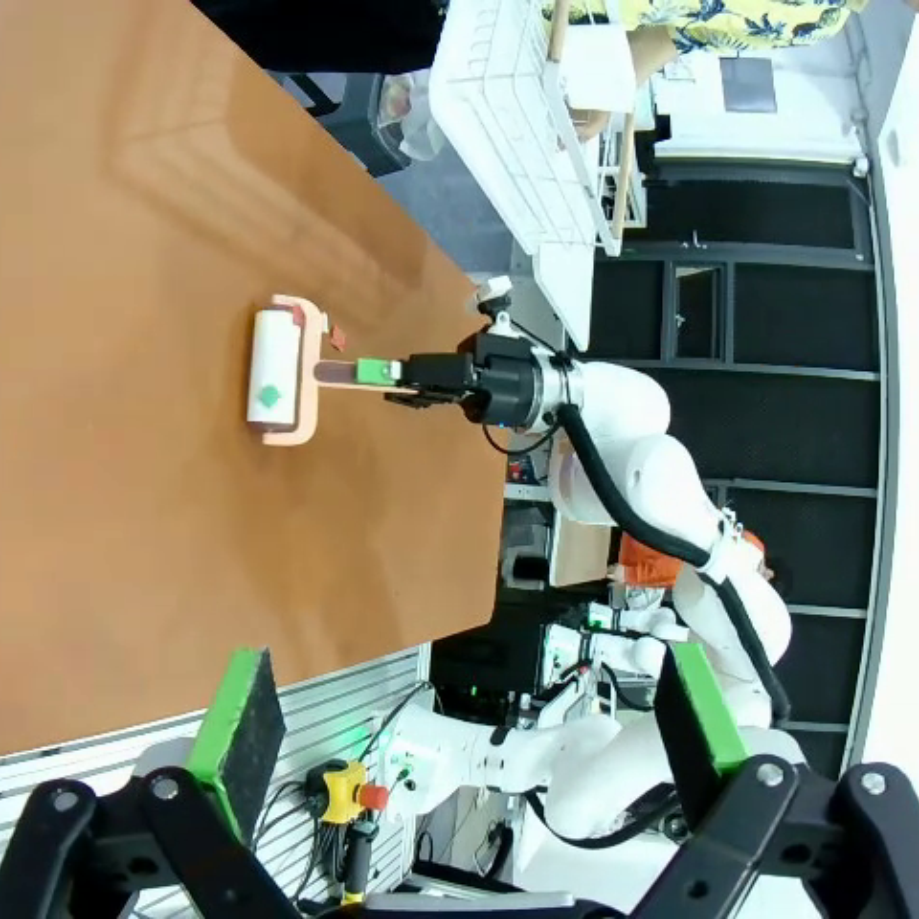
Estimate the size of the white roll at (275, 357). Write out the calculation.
Real size ≈ 10.4 cm
Edge pixels: (270, 425), (280, 309)
Size in the image = √((280 - 270)² + (425 - 309)²) = 116 px
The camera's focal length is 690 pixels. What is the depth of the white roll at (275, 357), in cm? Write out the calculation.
Distance from the camera = focal length × real size / size in the image = 690 × 10.4 / 116 = 61.9 cm
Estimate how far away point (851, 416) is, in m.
3.058
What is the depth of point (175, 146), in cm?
47.3
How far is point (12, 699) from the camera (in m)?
0.363
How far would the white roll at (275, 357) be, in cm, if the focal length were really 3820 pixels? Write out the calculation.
Distance from the camera = focal length × real size / size in the image = 3820 × 10.4 / 116 = 342.5 cm
